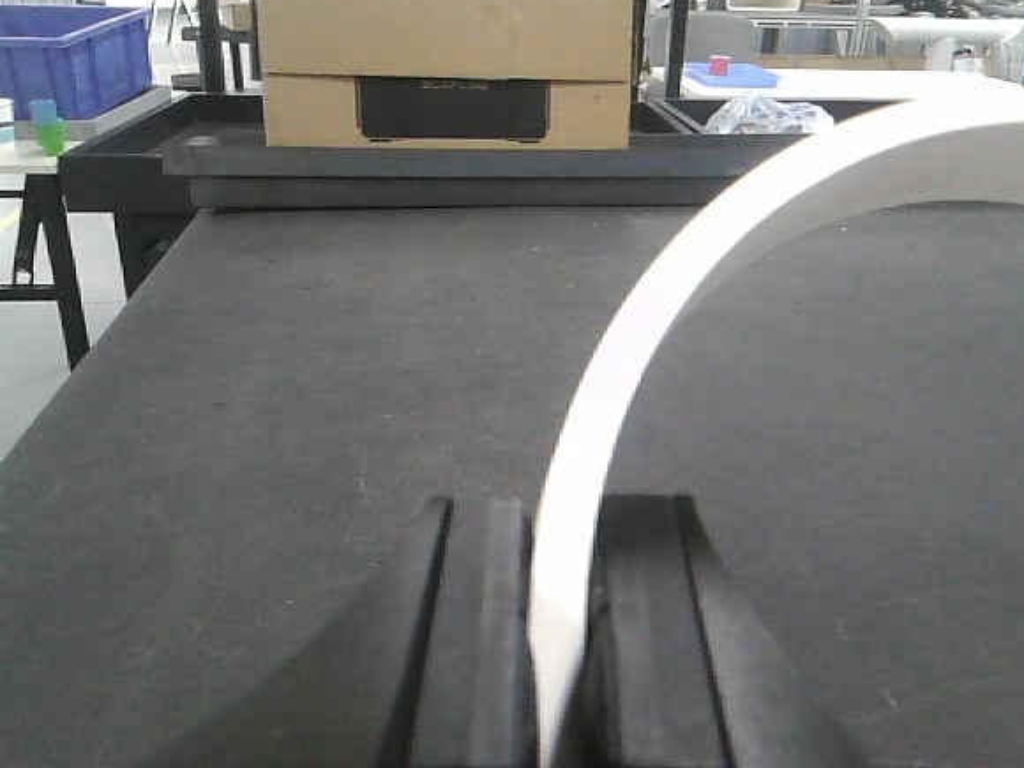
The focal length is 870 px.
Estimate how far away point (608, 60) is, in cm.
108.6
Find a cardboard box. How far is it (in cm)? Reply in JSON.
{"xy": [442, 53], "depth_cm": 105.7}
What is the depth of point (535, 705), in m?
0.078
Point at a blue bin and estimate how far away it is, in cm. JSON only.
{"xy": [71, 53], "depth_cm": 155.0}
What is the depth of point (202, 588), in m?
0.461
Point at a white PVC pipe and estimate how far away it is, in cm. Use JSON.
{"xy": [707, 256], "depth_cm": 12.3}
